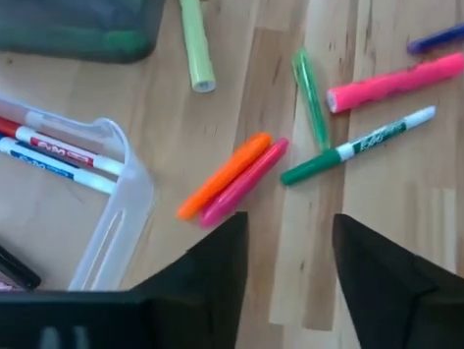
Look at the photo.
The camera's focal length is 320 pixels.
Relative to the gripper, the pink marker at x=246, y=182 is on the left.
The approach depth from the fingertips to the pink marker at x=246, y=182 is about 11.9 cm.
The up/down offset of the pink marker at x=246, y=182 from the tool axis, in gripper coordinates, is 2.8 cm down.
